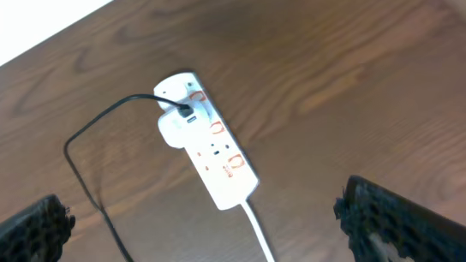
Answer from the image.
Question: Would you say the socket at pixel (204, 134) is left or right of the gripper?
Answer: right

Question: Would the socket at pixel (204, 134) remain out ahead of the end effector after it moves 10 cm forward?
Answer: Yes.

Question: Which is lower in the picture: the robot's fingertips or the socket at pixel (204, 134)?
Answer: The robot's fingertips.

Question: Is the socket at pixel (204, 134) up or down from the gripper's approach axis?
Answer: Down.

